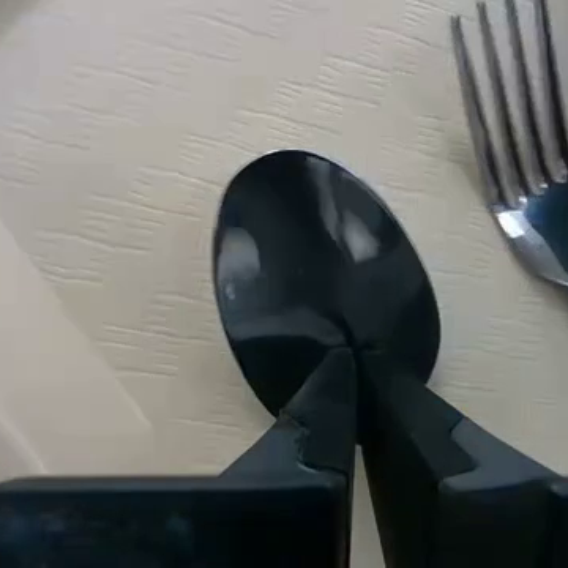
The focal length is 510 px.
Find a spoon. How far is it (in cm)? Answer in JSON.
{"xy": [319, 273], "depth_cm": 9.7}
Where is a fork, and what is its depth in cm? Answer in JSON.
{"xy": [540, 202], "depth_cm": 10.3}
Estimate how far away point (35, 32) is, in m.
0.093
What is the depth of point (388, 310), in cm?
9.8
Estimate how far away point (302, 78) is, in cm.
10.0
